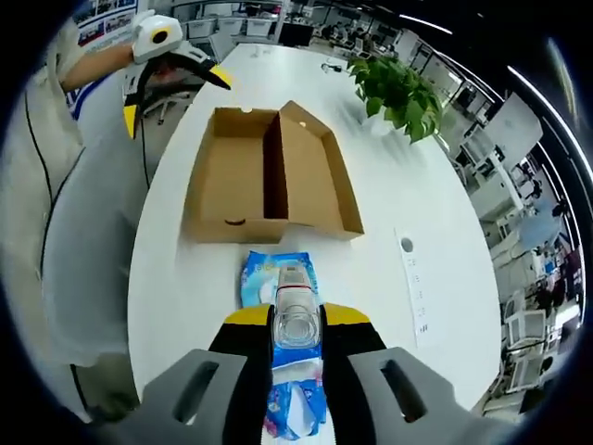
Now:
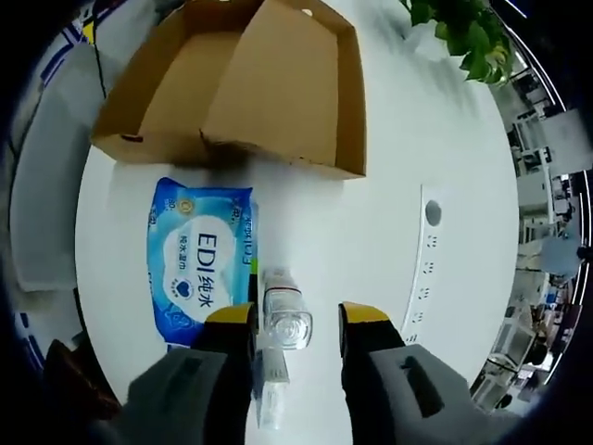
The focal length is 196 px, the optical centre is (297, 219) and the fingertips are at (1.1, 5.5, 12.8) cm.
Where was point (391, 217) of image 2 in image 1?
[382, 254]
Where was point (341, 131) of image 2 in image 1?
[341, 206]
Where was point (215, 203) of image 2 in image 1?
[289, 263]
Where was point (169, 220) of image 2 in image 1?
[258, 278]
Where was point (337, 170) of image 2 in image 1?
[347, 232]
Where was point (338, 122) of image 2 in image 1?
[338, 201]
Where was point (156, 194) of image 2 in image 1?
[247, 261]
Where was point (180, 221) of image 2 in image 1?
[267, 278]
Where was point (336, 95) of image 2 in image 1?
[332, 183]
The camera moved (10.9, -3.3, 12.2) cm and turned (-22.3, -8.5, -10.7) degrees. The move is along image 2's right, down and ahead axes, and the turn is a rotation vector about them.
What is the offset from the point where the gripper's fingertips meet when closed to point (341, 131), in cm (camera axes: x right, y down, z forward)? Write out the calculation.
Same point in image 1: (341, 206)
Lens distortion: small
With the camera's turn undone = (341, 206) rotated by (22.3, 8.5, 10.7) degrees = (389, 134)
Disparity in x = 389 - 341 = 48 px
Pixels from centre = 389 - 297 = 92 px
Depth = (focal length * move right - pixels from centre * move ahead) / disparity = (196 * 10.9 - 92 * 12.2) / 48 = (2136.4 - 1122.4) / 48 = 1014 / 48 = 21.1 cm
Right of the camera ≈ 5.2 cm
Down from the camera ≈ -10.5 cm
Offset = (right, down, depth) - fingertips = (5.2, -10.5, 21.1) - (1.1, 5.5, 12.8) = (4.1, -16.0, 8.3) cm
Between the fingers? no
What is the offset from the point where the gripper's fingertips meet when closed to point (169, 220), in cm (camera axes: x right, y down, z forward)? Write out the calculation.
Same point in image 1: (258, 278)
Lens distortion: too large to triangulate
Depth ≈ 16.4 cm
Right of the camera ≈ -12.7 cm
Down from the camera ≈ 0.1 cm
Offset = (right, down, depth) - fingertips = (-12.7, 0.1, 16.4) - (1.1, 5.5, 12.8) = (-13.8, -5.4, 3.6) cm
Between the fingers? no
